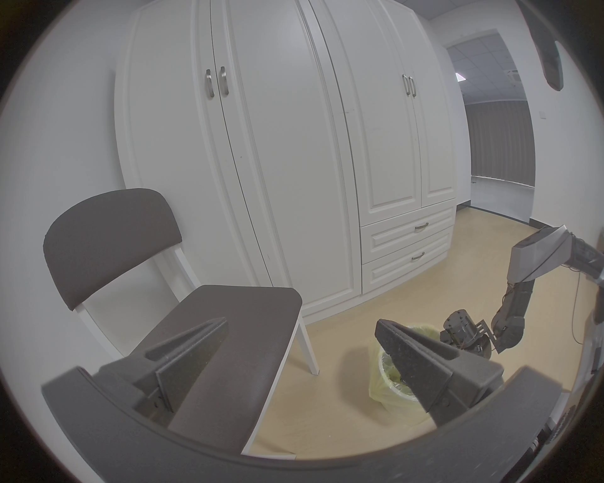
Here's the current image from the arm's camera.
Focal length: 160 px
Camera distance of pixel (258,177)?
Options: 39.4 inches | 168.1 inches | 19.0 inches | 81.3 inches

19.0 inches

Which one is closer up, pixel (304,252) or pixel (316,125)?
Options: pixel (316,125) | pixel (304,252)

pixel (316,125)

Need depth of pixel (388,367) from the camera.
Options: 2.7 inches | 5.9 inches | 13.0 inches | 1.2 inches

13.0 inches

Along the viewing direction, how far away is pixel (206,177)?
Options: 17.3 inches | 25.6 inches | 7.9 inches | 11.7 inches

17.3 inches

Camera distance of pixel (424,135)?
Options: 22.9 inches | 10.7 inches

22.9 inches

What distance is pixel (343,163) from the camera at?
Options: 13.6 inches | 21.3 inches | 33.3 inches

21.3 inches

